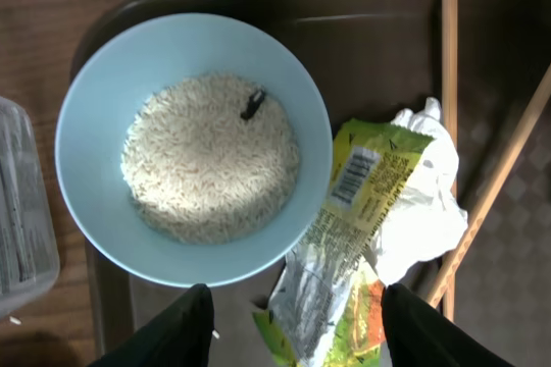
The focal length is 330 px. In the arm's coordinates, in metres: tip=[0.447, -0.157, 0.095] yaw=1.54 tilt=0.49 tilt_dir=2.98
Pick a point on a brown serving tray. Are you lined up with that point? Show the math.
Brown serving tray: at (540, 291)
Where the gripper would land: (288, 262)
Error right in the picture ≈ 0.158 m
Error up in the picture ≈ -0.028 m
Picture right, in the arm's axes = (cos(yaw), sin(yaw)) = (cos(1.54), sin(1.54)) = (0.031, 1.000)
Picture up, in the arm's axes = (-sin(yaw), cos(yaw)) = (-1.000, 0.031)
Move = error right × picture right + error up × picture up = 0.158 × (0.031, 1.000) + (-0.028) × (-1.000, 0.031) = (0.033, 0.157) m
Target = tip + move = (0.447, -0.157) + (0.033, 0.157) = (0.480, 0.000) m
Distance to move = √(0.033² + 0.157²) = 0.160 m
Lined up (within 0.02 m)? 0.160 ≥ 0.02, so no
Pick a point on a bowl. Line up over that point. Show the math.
Bowl: at (178, 46)
Where the gripper would land: (288, 262)
Error right in the picture ≈ -0.054 m
Error up in the picture ≈ 0.101 m
Picture right, in the arm's axes = (cos(yaw), sin(yaw)) = (cos(1.54), sin(1.54)) = (0.031, 1.000)
Picture up, in the arm's axes = (-sin(yaw), cos(yaw)) = (-1.000, 0.031)
Move = error right × picture right + error up × picture up = -0.054 × (0.031, 1.000) + 0.101 × (-1.000, 0.031) = (-0.103, -0.051) m
Target = tip + move = (0.447, -0.157) + (-0.103, -0.051) = (0.344, -0.208) m
Distance to move = √((-0.103)² + (-0.051)²) = 0.115 m
Lined up before moving (within 0.02 m)? 0.115 ≥ 0.02, so no
